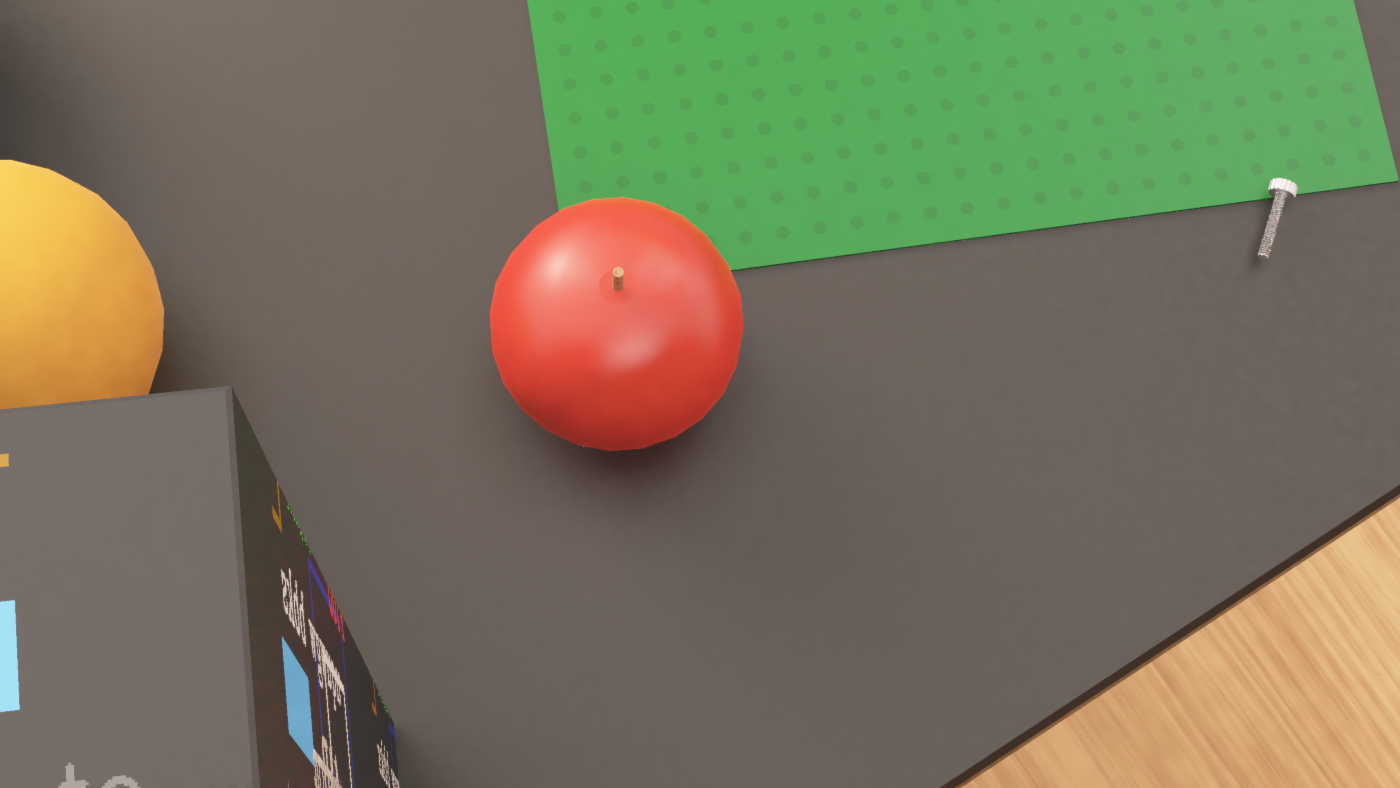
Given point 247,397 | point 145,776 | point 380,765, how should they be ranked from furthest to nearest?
point 247,397
point 380,765
point 145,776

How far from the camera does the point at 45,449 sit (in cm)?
32.4

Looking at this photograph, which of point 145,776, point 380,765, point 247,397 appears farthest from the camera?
point 247,397

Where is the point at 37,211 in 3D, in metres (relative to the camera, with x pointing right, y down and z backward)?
(-0.151, -0.042, -0.563)

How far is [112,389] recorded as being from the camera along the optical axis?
570 millimetres

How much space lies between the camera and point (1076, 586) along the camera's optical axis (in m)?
0.62

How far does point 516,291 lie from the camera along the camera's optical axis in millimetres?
582

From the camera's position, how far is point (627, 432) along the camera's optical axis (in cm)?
58.5

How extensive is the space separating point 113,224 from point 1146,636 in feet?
0.89

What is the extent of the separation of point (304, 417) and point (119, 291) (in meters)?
0.07

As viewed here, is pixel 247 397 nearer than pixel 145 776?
No

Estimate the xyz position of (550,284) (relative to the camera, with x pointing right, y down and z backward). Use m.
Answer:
(-0.035, -0.026, -0.576)

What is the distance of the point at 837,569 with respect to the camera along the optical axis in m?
0.61

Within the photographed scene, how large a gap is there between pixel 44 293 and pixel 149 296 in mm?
31

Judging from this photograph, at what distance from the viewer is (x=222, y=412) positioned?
0.33 meters

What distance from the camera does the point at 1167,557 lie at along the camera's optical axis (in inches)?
24.40

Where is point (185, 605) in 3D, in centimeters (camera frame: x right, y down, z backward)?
(-6.6, 2.7, -31.9)

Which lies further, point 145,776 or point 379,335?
point 379,335

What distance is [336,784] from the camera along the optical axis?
42.4 cm

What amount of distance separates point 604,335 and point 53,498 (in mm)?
258

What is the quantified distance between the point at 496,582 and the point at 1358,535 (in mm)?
1062

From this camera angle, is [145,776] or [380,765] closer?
[145,776]

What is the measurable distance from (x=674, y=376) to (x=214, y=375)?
0.410ft
